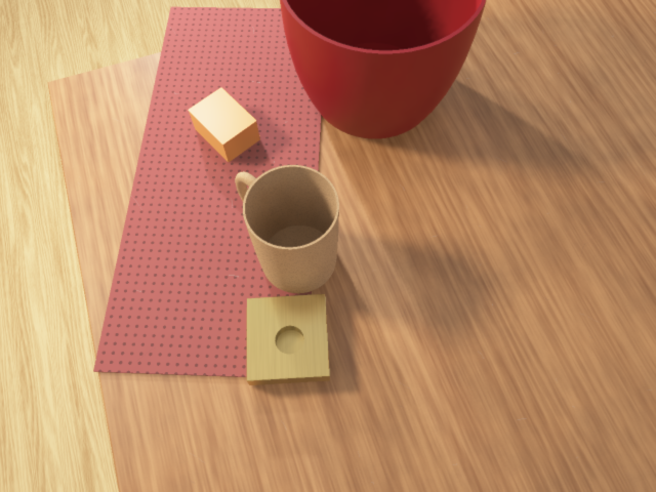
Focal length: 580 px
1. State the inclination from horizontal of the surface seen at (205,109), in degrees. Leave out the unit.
0
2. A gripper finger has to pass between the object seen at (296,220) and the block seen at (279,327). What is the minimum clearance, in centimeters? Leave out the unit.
0.9
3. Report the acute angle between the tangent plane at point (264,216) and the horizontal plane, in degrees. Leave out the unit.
88
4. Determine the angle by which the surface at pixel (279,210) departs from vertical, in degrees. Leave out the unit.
2
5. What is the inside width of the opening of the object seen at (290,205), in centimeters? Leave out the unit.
7.9
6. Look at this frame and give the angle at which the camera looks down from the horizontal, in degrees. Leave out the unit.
65
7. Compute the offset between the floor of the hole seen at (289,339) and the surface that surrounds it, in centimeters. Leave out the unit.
1.3
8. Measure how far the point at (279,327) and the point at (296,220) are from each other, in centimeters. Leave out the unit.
11.8
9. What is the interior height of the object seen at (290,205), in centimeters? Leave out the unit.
10.7
